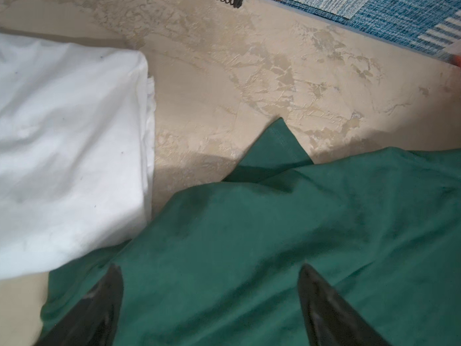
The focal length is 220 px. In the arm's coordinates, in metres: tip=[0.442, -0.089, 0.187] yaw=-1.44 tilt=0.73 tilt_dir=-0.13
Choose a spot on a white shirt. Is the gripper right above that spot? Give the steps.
White shirt: pixel (19, 147)
Where the gripper would land: (179, 235)
Error right in the image ≈ -0.154 m
Error up in the image ≈ 0.078 m
Image right, in the arm's axes = (cos(yaw), sin(yaw)) = (cos(-1.44), sin(-1.44)) = (0.130, -0.991)
Image up, in the arm's axes = (-sin(yaw), cos(yaw)) = (0.991, 0.130)
Move = error right × image right + error up × image up = -0.154 × (0.130, -0.991) + 0.078 × (0.991, 0.130) = (0.057, 0.163) m
New position = tip + move = (0.442, -0.089) + (0.057, 0.163) = (0.499, 0.074) m
Length of the move = √(0.057² + 0.163²) = 0.173 m
Lined up (within 0.02 m)? 0.173 ≥ 0.02, so no
